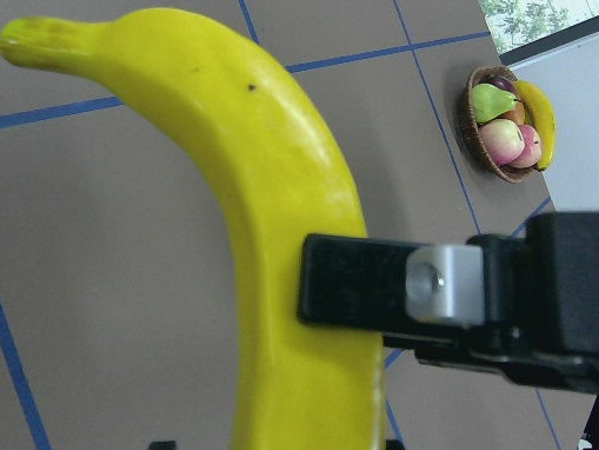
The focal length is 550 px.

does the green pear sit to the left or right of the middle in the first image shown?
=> right
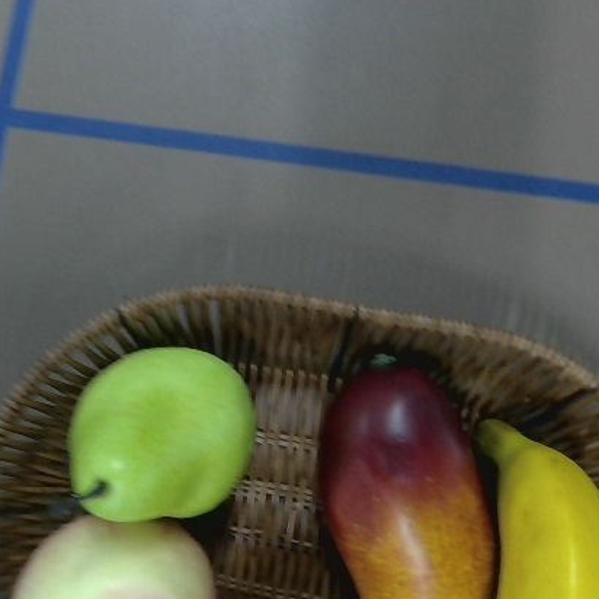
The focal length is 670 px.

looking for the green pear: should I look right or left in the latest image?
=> left
